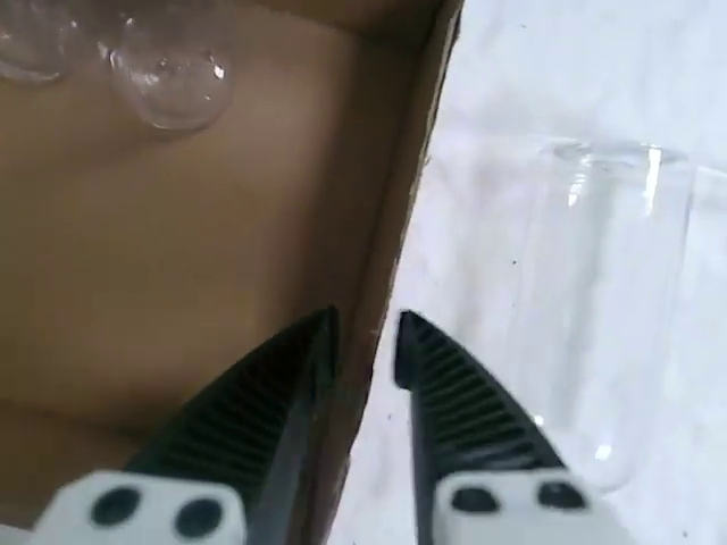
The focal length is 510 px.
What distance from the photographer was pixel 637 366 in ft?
0.57

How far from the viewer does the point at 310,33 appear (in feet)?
0.59

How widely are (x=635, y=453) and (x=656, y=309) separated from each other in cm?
5.0

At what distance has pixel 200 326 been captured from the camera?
0.18 m

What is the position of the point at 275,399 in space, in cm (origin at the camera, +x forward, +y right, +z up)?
(10.2, -2.0, -2.5)

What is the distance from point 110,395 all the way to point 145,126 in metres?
0.09

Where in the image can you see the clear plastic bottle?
(603,305)

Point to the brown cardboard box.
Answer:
(392, 239)

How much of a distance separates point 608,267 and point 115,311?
0.554ft

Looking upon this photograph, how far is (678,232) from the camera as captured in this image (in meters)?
0.18

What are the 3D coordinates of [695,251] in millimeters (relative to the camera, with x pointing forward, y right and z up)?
(177, 110, 7)

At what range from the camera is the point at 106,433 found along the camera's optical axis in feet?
0.56

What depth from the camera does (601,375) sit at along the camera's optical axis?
17.5 cm

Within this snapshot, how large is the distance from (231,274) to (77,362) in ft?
0.19

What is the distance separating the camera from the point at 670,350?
0.577 ft

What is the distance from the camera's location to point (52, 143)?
177 mm
